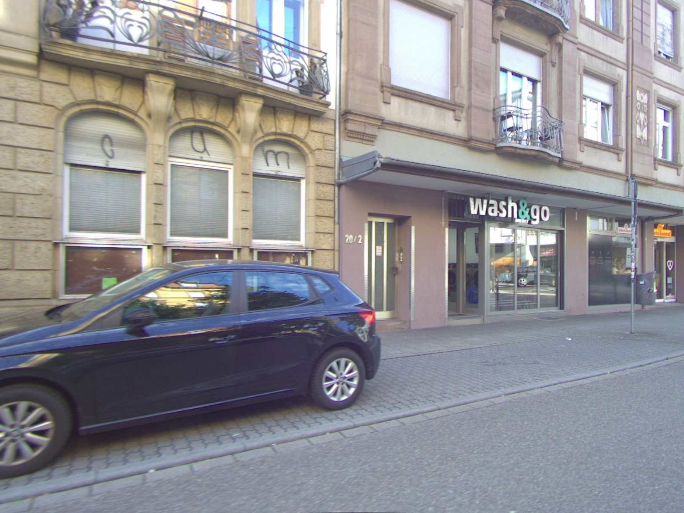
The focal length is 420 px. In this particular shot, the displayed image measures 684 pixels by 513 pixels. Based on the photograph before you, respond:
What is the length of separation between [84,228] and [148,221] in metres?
0.92

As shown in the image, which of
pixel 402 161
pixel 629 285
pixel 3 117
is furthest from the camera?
pixel 629 285

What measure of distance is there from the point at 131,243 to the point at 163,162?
1.45 m

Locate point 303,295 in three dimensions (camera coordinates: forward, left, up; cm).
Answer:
(420, 38, -37)

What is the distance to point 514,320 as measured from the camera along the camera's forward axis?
10.1 m

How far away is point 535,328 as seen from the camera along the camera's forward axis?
8962mm

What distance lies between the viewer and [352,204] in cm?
843

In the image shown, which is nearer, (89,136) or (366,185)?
(89,136)

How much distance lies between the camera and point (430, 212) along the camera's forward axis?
9.42m

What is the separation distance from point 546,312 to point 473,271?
2.27 metres

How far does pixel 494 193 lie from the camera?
1019 centimetres

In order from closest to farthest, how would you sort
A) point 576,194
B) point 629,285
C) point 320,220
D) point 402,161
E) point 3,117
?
point 3,117, point 402,161, point 320,220, point 629,285, point 576,194

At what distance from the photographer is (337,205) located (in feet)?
27.6

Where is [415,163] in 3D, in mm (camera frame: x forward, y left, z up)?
(7830, -1383, 1667)

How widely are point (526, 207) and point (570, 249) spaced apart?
2.77 meters

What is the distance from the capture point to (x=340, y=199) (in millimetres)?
8328

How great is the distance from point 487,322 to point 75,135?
8.77 metres

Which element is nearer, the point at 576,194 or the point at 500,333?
the point at 500,333

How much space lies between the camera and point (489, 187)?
9.33 metres

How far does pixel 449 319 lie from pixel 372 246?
2508mm

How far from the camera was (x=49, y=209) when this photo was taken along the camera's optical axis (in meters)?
6.25

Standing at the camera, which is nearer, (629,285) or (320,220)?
(320,220)

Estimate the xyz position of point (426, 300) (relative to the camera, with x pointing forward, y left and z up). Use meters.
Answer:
(9.29, -1.88, -0.95)
